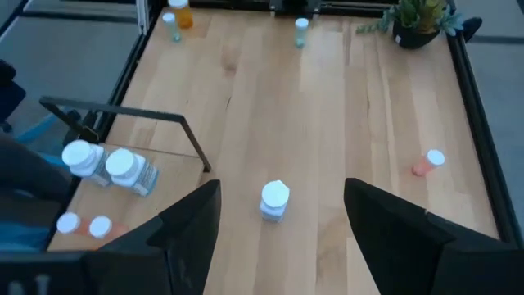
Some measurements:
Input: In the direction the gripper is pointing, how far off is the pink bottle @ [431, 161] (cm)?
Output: 29.1 cm
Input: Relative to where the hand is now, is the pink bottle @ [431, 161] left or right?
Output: Right
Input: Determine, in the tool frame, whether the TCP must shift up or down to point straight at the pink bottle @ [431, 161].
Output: Down
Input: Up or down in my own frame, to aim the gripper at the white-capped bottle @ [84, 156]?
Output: Down
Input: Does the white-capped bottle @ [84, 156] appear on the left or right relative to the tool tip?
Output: Left
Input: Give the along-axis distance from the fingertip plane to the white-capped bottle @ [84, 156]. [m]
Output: 0.249 m
